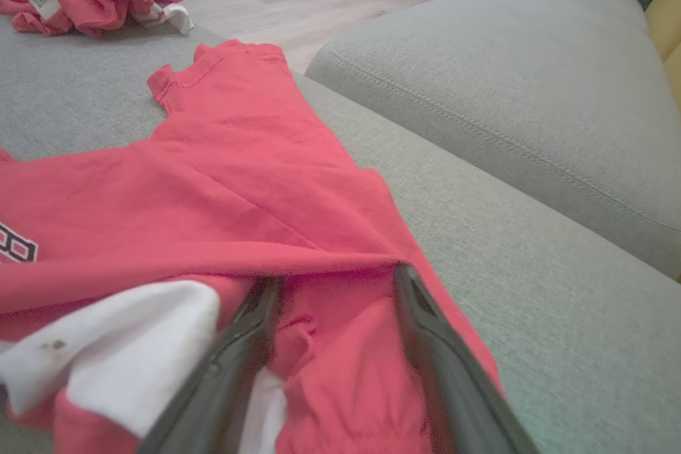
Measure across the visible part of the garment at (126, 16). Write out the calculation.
True span ≈ 15.1 cm
Edge pixels: (14, 16), (189, 16)
Span in pixels = 189 − 14 = 175 px
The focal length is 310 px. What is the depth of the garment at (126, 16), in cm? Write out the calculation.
Distance from the camera = focal length × true span ÷ span in pixels = 310 × 15.1 ÷ 175 = 26.7 cm
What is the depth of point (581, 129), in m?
0.37
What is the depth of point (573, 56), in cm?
52.3
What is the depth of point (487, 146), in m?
0.37
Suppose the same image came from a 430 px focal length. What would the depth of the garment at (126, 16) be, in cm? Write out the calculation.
Distance from the camera = focal length × true span ÷ span in pixels = 430 × 15.1 ÷ 175 = 37.1 cm
